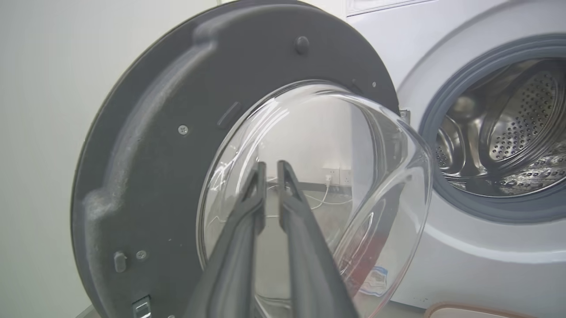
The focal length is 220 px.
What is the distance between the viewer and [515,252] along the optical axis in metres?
0.411

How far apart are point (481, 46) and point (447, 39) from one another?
0.057 meters

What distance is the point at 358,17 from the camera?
38.2cm

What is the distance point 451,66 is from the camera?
0.366 metres

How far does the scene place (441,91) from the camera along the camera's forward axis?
15.23 inches

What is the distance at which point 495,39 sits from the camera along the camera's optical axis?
1.061 feet

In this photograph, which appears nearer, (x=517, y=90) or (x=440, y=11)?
(x=440, y=11)

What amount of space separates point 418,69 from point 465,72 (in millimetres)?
78

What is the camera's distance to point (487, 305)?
1.503 ft

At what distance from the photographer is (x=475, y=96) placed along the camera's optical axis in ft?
2.130

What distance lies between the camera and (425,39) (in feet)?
1.147

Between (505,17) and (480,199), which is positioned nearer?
(505,17)

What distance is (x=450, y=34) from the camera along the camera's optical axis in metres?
0.336

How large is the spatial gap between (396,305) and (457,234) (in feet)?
0.931

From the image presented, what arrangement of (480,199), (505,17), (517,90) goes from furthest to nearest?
(517,90) → (480,199) → (505,17)

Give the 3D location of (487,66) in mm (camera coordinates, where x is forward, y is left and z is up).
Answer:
(341, -343, 144)

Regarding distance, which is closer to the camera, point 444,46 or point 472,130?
point 444,46

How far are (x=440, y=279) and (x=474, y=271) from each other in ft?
0.242

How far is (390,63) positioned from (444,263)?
1.473 ft

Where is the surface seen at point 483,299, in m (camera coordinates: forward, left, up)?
(0.458, -0.461, -0.332)

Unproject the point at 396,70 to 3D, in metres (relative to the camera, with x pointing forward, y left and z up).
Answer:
(0.385, -0.209, 0.149)

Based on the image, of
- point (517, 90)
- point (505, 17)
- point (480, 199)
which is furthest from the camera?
point (517, 90)

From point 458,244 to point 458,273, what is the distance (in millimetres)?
73
